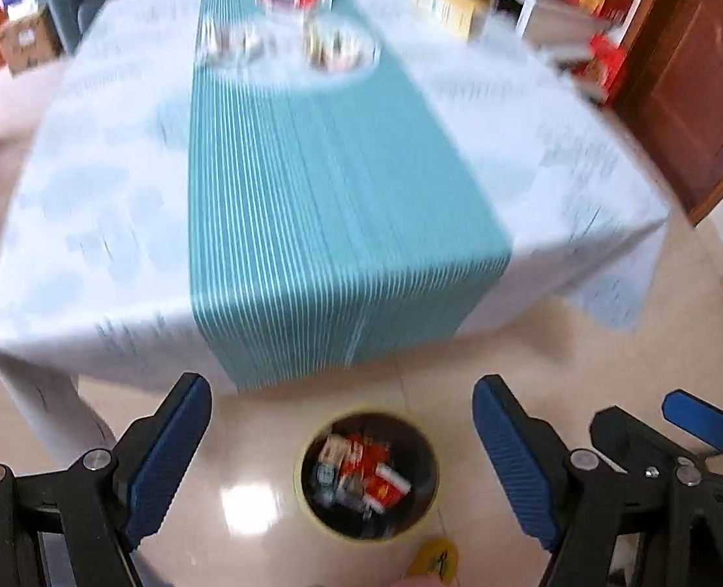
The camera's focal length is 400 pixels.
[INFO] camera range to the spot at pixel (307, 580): 66.8 centimeters.
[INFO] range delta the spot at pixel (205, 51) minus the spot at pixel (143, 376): 9.3 centimeters.
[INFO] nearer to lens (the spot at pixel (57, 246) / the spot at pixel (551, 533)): The spot at pixel (551, 533).
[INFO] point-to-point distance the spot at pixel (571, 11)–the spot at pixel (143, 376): 210.9 centimeters.
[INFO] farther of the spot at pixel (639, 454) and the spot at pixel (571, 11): The spot at pixel (571, 11).
